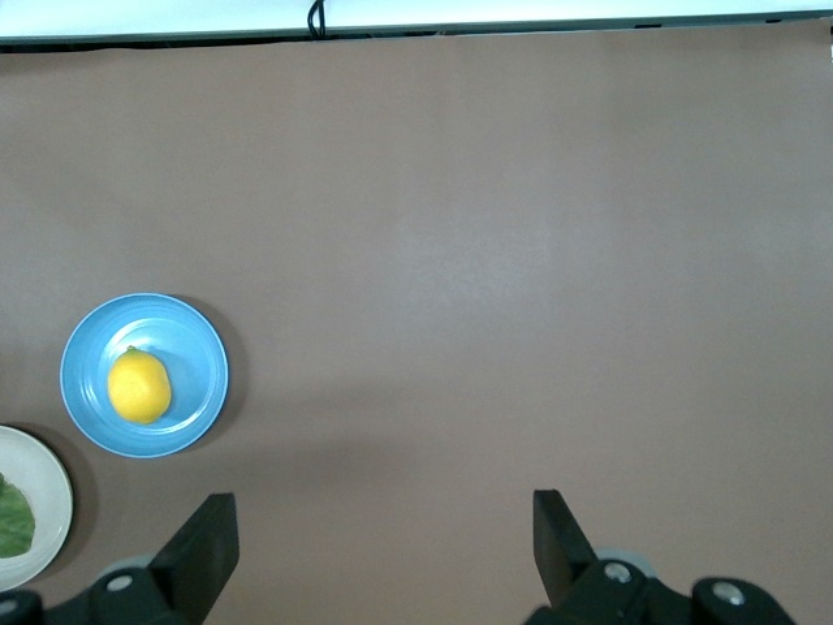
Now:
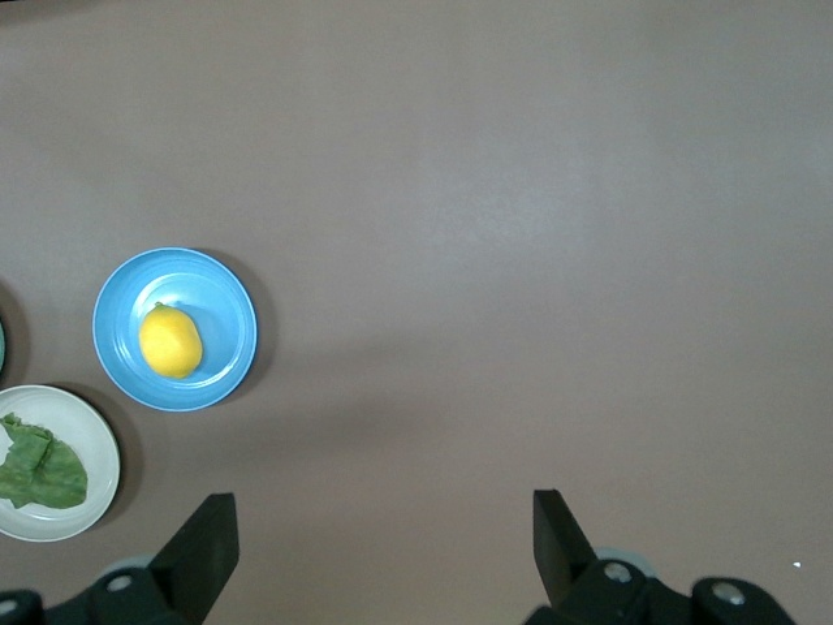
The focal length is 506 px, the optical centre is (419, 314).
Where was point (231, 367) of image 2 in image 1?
[199, 414]
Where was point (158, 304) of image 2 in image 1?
[130, 347]
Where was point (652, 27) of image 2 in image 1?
[614, 119]
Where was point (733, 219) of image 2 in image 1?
[687, 294]
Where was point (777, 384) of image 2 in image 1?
[729, 452]
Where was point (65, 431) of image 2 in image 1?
[18, 474]
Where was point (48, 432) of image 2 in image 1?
[0, 475]
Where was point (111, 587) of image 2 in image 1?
on the gripper
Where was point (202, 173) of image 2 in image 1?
[186, 223]
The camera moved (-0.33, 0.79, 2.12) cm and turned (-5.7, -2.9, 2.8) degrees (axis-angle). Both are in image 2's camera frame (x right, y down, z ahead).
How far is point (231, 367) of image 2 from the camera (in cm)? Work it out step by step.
Same point in image 1: (199, 414)
Lens distortion: small
With the camera's turn undone = (199, 414) rotated by (5.7, 2.9, -2.8) degrees = (236, 371)
Parallax in x = 236 - 231 = 5 px, too small to triangulate
Depth by eye ≈ 61.3 cm
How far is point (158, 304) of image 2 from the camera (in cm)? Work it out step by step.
Same point in image 1: (130, 347)
Lens distortion: small
With the camera's turn undone = (130, 347) rotated by (5.7, 2.9, -2.8) degrees = (164, 309)
Parallax in x = 164 - 158 = 6 px, too small to triangulate
Depth by eye ≈ 59.5 cm
